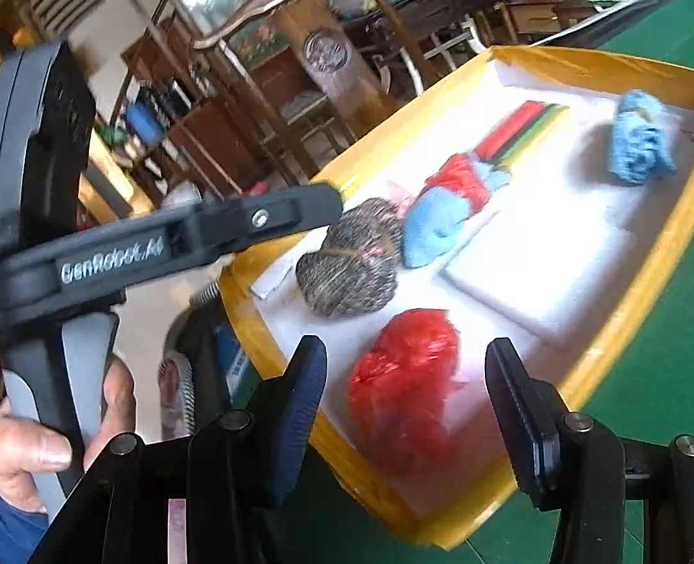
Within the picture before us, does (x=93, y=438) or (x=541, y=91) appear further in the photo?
(x=541, y=91)

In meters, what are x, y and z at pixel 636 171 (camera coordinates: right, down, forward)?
(0.156, -0.059, 0.164)

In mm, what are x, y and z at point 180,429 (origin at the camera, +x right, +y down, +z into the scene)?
(-114, 98, 232)

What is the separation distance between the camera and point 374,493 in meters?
0.115

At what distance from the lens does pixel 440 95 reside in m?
0.295

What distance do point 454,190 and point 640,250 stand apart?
105 mm

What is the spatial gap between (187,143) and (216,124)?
0.230m

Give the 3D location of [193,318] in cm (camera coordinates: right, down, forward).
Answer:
(-13.5, 3.3, 32.5)

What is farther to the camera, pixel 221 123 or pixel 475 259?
pixel 221 123

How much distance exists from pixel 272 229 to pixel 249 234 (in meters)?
0.012

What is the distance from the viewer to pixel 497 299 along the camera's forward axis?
0.176 meters

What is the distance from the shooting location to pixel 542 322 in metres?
0.155

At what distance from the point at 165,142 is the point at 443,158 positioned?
2688mm

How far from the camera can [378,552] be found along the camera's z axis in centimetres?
13.2

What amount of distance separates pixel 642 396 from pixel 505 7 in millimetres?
2507

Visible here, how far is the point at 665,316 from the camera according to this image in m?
0.126

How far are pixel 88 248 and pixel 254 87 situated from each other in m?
0.709

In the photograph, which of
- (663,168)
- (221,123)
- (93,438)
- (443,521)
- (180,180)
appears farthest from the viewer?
(180,180)

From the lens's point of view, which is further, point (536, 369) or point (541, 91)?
point (541, 91)

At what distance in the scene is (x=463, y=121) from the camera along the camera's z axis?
0.975 ft

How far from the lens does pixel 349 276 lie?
0.671ft

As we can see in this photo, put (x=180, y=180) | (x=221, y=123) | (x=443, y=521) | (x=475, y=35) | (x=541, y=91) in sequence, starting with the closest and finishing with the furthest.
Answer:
1. (x=443, y=521)
2. (x=541, y=91)
3. (x=475, y=35)
4. (x=221, y=123)
5. (x=180, y=180)

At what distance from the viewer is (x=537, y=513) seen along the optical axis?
4.37 inches
